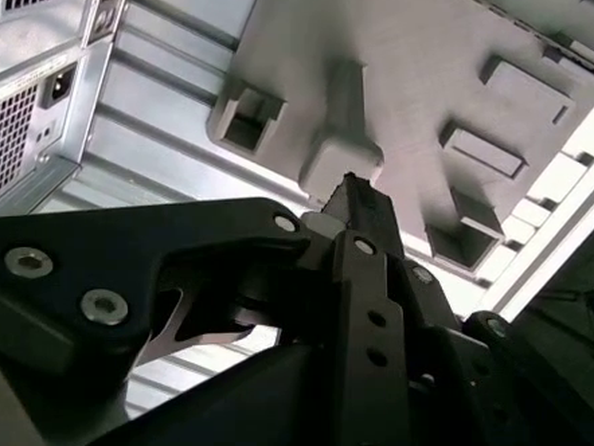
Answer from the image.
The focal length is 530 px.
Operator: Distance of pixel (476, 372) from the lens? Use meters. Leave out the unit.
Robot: 0.089
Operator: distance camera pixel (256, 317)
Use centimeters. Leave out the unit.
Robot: 11.0
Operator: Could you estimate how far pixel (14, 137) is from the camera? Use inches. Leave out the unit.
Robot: 11.7
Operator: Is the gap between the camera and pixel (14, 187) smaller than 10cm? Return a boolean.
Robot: False
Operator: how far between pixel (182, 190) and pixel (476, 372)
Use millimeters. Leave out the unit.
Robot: 331
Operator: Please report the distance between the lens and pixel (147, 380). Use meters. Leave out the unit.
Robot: 0.496
